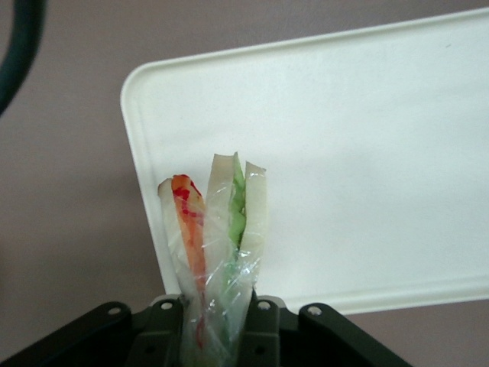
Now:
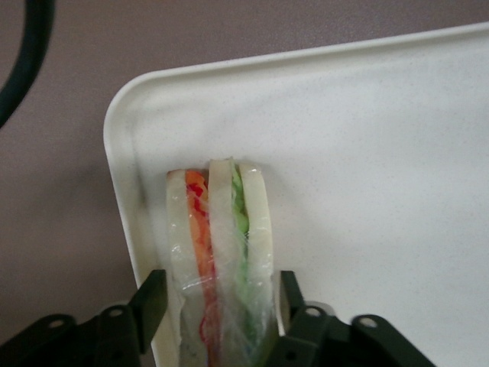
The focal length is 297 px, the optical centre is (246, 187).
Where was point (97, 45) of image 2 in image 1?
[120, 49]
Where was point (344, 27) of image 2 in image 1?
[266, 37]
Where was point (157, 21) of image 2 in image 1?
[156, 34]
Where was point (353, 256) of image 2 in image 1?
[279, 178]
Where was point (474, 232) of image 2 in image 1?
[351, 162]
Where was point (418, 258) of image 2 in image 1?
[319, 180]
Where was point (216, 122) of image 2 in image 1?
[193, 96]
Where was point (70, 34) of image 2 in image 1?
[104, 43]
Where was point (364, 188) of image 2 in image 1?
[283, 135]
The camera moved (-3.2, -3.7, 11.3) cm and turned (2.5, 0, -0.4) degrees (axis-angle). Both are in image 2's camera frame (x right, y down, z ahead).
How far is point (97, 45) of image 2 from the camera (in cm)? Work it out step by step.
Match in image 1: (120, 49)
Lens distortion: small
With the camera's turn undone = (120, 49) rotated by (-2.5, 0, 0.4) degrees = (123, 64)
Disparity in x = 123 - 97 = 26 px
Pixels from centre = 123 - 246 = -123 px
Depth = (focal length · move right - pixels from centre · move ahead) / disparity = (297 · (-3.2) - (-123) · 11.3) / 26 = (-950.4 - (-1389.9)) / 26 = 439.5 / 26 = 16.9 cm
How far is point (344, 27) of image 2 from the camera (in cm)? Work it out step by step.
Match in image 1: (266, 37)
Lens distortion: small
With the camera's turn undone = (266, 37) rotated by (-2.5, 0, 0.4) degrees = (267, 53)
Disparity in x = 267 - 344 = -77 px
Pixels from centre = 267 - 246 = 21 px
Depth = (focal length · move right - pixels from centre · move ahead) / disparity = (297 · (-3.2) - 21 · 11.3) / (-77) = (-950.4 - 237.3) / (-77) = -1187.7 / (-77) = 15.4 cm
